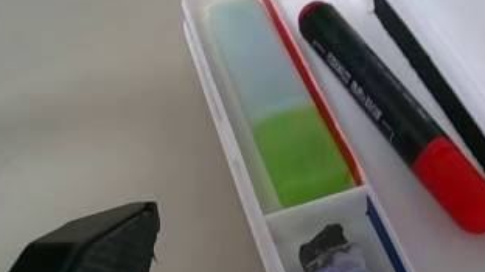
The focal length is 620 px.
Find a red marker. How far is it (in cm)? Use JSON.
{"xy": [418, 140], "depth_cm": 21.9}
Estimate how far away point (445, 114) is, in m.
0.240
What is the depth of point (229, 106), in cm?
24.8
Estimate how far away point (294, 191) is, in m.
0.209
